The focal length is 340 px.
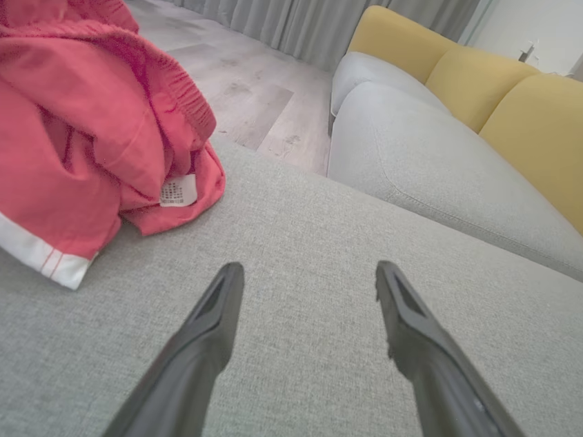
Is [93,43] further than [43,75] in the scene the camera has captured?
Yes

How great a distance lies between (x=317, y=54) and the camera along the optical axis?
11.185 ft

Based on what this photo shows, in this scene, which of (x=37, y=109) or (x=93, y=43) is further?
(x=93, y=43)

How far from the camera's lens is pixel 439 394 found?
0.062 metres

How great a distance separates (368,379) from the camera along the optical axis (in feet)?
0.586

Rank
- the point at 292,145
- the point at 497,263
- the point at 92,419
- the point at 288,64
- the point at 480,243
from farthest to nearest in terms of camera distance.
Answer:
1. the point at 288,64
2. the point at 292,145
3. the point at 480,243
4. the point at 497,263
5. the point at 92,419

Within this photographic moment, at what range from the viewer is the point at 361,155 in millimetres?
774

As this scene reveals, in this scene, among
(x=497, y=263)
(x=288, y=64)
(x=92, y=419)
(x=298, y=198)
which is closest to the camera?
(x=92, y=419)

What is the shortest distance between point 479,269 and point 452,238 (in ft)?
0.186

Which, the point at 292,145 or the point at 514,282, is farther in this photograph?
the point at 292,145

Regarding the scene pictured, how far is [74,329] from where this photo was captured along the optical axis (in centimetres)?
15.4

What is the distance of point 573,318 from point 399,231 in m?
0.195

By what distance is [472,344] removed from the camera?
227 millimetres

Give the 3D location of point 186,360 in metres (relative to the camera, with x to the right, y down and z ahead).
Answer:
(-0.022, 0.030, 0.070)

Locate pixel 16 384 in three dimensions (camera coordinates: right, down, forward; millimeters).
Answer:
(-109, 66, 130)

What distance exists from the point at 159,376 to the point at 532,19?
9.071 feet

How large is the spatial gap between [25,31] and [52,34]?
0.011 meters

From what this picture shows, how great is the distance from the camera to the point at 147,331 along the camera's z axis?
164 mm

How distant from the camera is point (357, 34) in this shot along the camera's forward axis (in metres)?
2.579

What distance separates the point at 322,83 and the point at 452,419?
3052mm

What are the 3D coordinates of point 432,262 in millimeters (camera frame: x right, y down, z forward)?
(131, 41, 304)

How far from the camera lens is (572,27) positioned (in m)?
1.627

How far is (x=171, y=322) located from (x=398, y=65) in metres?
2.789
